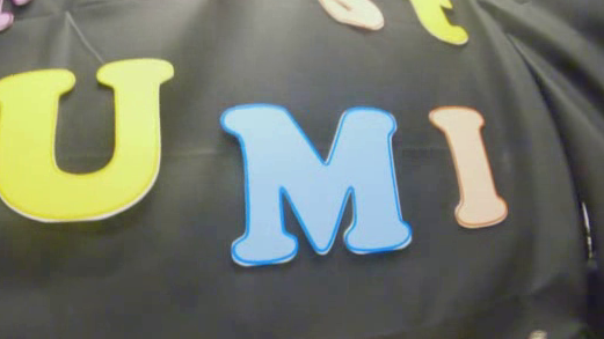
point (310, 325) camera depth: 59.1 centimetres
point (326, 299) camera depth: 61.7 centimetres
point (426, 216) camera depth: 75.3 centimetres
